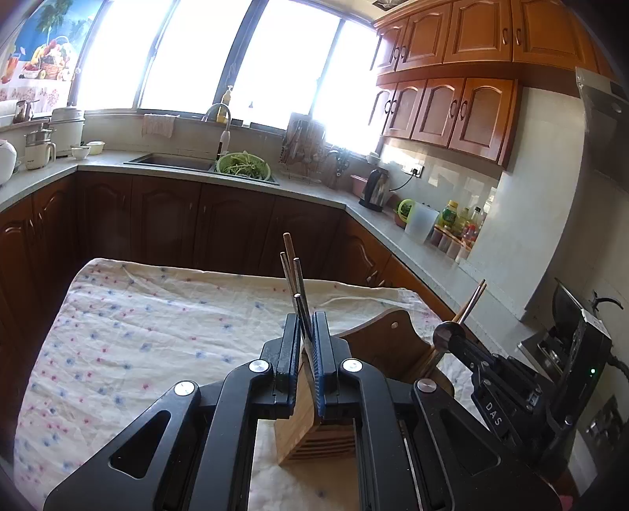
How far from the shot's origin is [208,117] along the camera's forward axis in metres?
1.28

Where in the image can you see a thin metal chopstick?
(299, 305)

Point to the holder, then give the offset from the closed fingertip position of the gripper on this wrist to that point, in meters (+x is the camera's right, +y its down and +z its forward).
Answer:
(387, 345), offset (0.077, 0.044, 0.068)

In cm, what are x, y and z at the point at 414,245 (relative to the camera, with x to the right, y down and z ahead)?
(45.6, -5.2, 91.8)

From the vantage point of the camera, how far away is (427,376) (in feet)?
0.67

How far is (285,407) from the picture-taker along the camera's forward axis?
6.4 cm

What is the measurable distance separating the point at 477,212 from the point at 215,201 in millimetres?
1285

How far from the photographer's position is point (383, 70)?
1.19m

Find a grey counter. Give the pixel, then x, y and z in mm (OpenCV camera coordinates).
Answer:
[397, 239], at (379, -76, 917)

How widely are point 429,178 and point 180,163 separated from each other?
1537 millimetres

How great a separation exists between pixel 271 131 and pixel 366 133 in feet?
2.61

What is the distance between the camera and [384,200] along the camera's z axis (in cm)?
131.8

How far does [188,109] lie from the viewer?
1364 millimetres

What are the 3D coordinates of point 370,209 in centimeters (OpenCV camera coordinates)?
(37.3, -26.8, 129.1)

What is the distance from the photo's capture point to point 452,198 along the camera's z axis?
3.792 feet

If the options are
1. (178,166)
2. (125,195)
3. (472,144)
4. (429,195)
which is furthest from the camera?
(429,195)

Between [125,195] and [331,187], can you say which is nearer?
[125,195]

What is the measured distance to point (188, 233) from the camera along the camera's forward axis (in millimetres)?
1083

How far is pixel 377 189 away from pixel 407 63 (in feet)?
2.72

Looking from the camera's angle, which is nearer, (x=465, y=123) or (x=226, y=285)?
(x=226, y=285)
